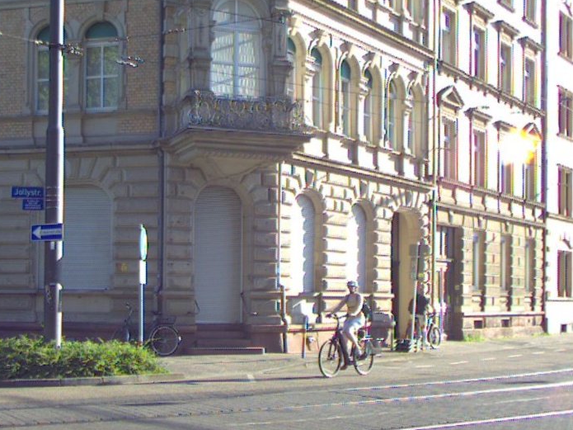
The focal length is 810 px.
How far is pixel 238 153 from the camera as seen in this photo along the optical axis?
19180mm

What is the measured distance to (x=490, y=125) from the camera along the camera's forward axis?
1332 inches

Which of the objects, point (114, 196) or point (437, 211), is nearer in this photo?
point (114, 196)

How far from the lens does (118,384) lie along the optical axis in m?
13.8

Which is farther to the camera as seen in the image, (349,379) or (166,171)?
(166,171)

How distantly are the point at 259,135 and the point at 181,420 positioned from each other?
1035 cm

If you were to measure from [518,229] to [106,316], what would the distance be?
21.3 meters

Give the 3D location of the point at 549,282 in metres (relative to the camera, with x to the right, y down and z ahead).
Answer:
(11.28, 2.96, 38.53)

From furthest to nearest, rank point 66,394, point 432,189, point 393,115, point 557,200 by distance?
point 557,200
point 432,189
point 393,115
point 66,394

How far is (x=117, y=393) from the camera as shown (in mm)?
12128

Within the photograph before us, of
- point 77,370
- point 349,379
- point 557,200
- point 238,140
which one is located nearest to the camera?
point 77,370

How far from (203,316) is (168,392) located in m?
7.69

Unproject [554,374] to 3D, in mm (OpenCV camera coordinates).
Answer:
(5326, 3156, 17689)

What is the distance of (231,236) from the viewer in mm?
20872

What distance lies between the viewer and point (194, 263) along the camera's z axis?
20370 millimetres

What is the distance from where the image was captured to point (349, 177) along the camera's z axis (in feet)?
80.2

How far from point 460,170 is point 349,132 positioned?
7.73 metres

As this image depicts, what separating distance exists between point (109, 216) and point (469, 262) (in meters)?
16.9

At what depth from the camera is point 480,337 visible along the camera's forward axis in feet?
102

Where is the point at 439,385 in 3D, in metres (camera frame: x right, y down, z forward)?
(2.64, 2.90, 14.95)

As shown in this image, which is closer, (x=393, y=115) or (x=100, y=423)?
(x=100, y=423)

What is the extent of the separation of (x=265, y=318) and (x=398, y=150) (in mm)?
8806

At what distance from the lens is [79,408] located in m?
10.4
